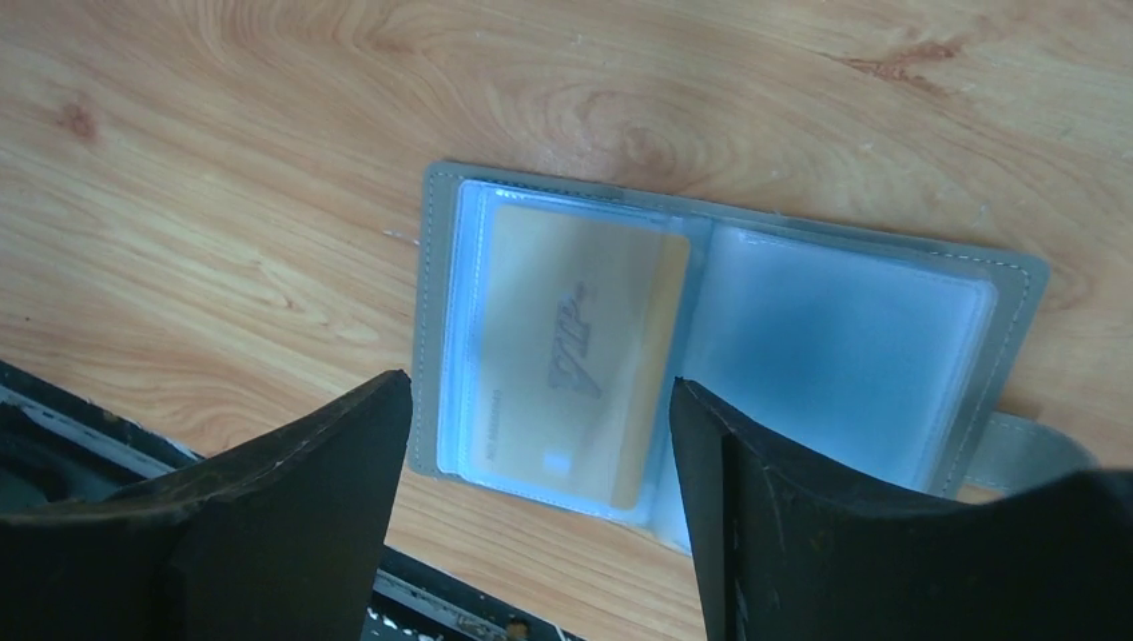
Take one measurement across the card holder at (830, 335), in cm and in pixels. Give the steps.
True span: about 16.1 cm
Edge pixels: (416, 332), (987, 425)
Span in the image = sqrt((987 - 416)^2 + (425 - 332)^2) = 579 px
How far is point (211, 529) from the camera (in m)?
0.07
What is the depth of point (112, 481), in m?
0.25
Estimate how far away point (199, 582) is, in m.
0.06
